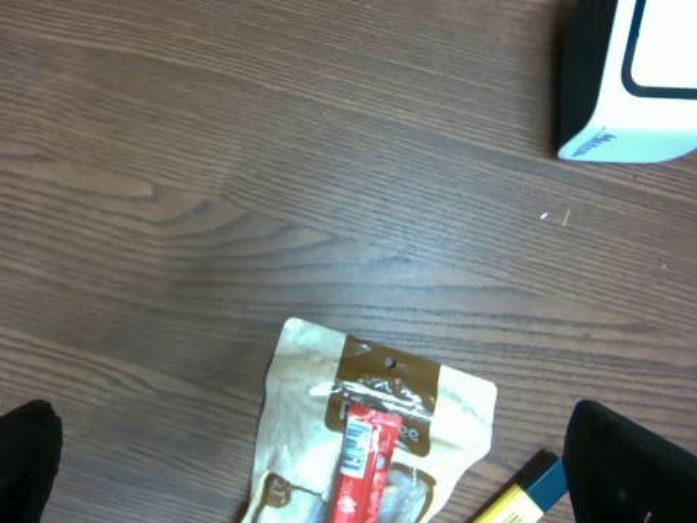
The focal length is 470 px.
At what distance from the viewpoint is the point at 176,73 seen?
323mm

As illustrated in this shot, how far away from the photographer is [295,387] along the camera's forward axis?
0.309 metres

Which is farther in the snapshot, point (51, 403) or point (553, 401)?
point (553, 401)

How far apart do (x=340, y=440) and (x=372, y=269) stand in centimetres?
11.5

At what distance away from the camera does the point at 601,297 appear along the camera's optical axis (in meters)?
0.352

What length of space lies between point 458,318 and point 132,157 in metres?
0.254

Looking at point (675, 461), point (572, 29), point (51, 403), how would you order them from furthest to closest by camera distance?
point (572, 29)
point (51, 403)
point (675, 461)

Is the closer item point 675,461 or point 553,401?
point 675,461

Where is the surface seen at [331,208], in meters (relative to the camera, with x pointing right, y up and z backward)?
(-0.012, 0.037, -0.332)

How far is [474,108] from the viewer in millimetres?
347

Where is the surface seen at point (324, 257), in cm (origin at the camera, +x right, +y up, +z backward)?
(-1.7, 0.2, -33.0)

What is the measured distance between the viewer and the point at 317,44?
13.24 inches

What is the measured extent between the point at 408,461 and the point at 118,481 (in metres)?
0.196

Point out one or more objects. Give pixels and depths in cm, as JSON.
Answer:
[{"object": "white scanner", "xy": [659, 73], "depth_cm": 29.0}, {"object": "beige pouch", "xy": [296, 406], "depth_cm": 30.5}]

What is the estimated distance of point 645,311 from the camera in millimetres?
355

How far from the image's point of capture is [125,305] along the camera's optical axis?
312 mm

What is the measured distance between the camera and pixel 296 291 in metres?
0.326

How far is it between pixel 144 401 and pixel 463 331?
8.92 inches
